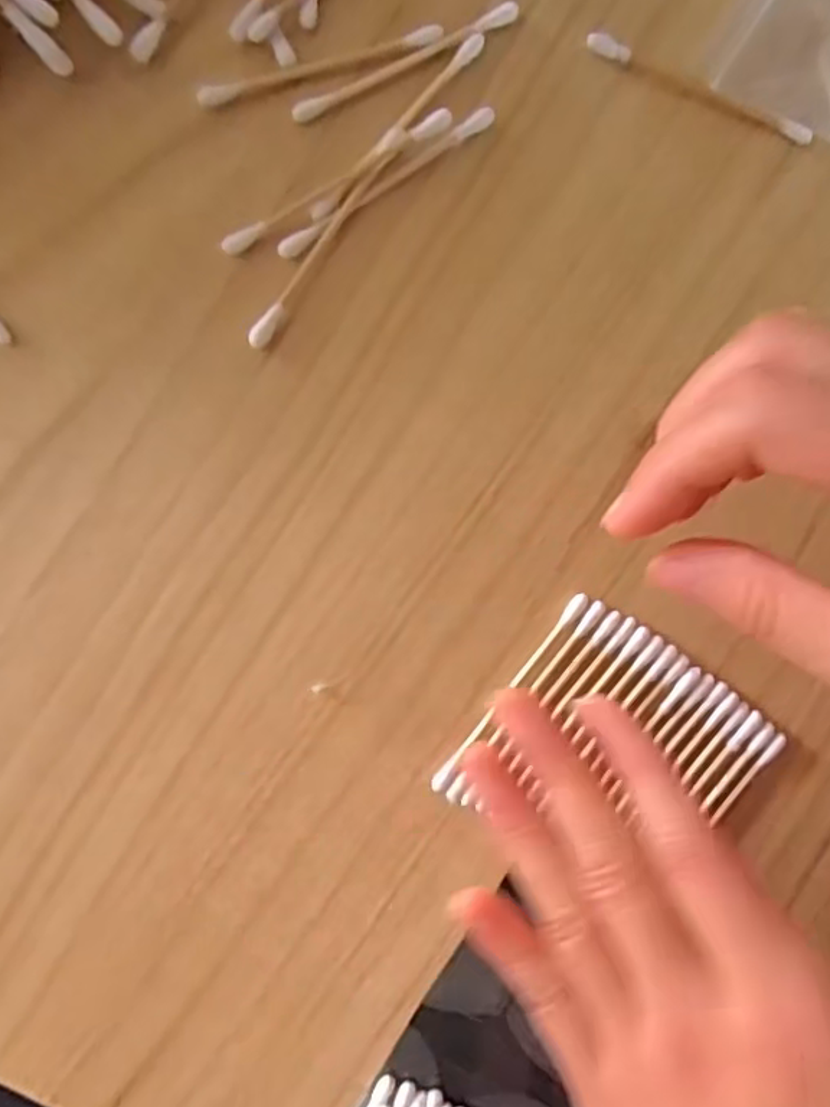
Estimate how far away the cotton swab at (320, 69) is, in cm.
23.1
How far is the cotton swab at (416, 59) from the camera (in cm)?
23.3
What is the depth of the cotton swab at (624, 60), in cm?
24.3
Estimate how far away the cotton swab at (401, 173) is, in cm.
23.4
